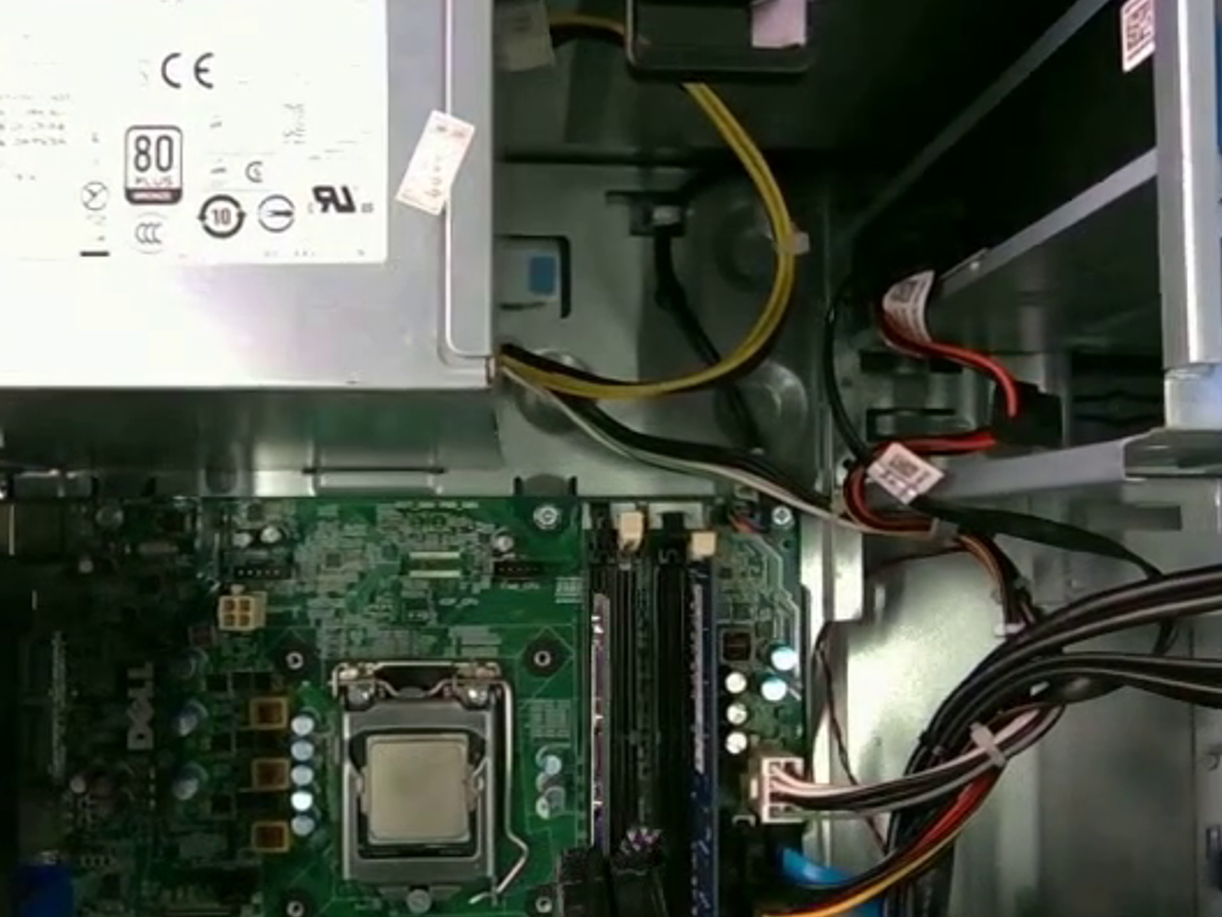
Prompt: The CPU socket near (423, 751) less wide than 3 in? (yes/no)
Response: yes

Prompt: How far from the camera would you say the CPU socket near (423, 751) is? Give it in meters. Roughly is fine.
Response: 0.27 m

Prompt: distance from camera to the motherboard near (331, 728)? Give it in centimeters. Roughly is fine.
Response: 28 cm

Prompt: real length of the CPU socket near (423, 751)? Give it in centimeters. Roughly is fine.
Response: 7 cm

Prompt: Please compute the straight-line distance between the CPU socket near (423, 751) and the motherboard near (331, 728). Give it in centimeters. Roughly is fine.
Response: 3 cm

